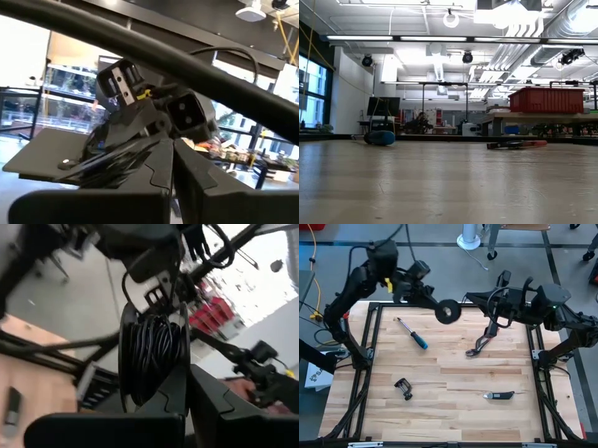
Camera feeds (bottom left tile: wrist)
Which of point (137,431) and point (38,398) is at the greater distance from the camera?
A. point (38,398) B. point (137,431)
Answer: A
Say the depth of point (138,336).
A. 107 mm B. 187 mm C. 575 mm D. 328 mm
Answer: A
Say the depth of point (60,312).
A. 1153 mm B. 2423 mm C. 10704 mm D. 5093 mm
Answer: B
